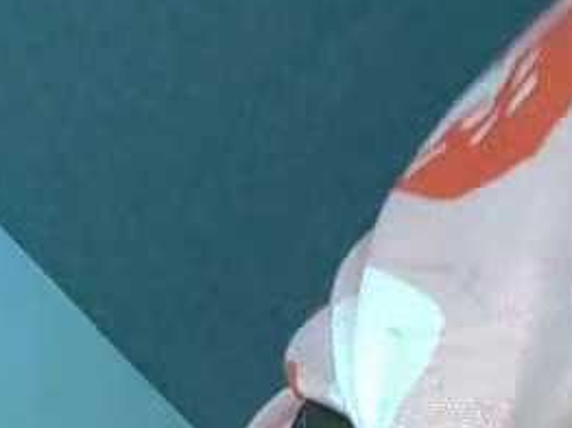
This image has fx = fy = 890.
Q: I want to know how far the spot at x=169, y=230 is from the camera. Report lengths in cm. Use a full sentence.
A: The distance between the lens and the spot at x=169, y=230 is 36.0 cm.
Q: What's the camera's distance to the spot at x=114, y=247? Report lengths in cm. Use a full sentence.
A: In camera coordinates, the spot at x=114, y=247 has a depth of 36.2 cm.
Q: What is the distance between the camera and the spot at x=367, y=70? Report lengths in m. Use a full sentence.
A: The camera sees the spot at x=367, y=70 at a depth of 0.341 m.
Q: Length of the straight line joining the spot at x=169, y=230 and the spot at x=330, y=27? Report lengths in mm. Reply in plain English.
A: Straight-line distance, the spot at x=169, y=230 to the spot at x=330, y=27: 103 mm.
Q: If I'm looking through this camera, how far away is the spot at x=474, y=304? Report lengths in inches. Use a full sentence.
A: The spot at x=474, y=304 lies at roughly 3.1 in from the camera.
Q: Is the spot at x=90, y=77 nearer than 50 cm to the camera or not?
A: Yes.
